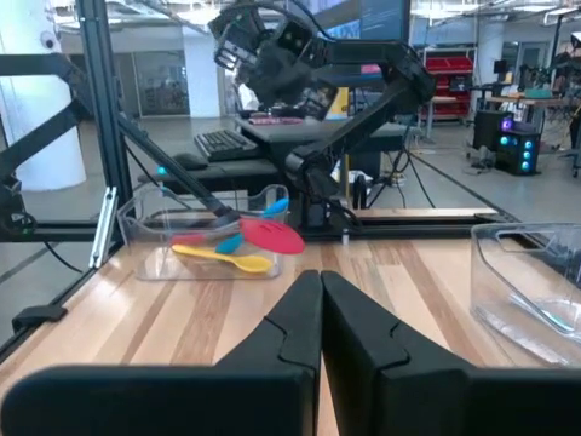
distance the surface at (x=501, y=151) and the surface at (x=352, y=144) Answer: Approximately 458.7 centimeters.
How far does the camera sit from the surface at (x=320, y=269)? Answer: Approximately 62.5 centimeters.
Tell me how far into the scene the surface at (x=176, y=191) sits, measured from the camera. Answer: Approximately 74.3 centimeters.
Figure out whether the surface at (x=133, y=351) or the surface at (x=340, y=271) is nearer the camera. Answer: The surface at (x=133, y=351).
What depth would a depth sensor at the camera report for the surface at (x=352, y=144)? Answer: Approximately 72.0 centimeters.
The surface at (x=137, y=149) and the surface at (x=501, y=151): which is further from the camera? Answer: The surface at (x=501, y=151).
If I drew a straight line from the surface at (x=320, y=269) to the surface at (x=137, y=149), how long would it be? Answer: Approximately 38.4 centimeters.
what's the real distance the surface at (x=133, y=351) to the surface at (x=176, y=191) Answer: Approximately 36.6 centimeters.
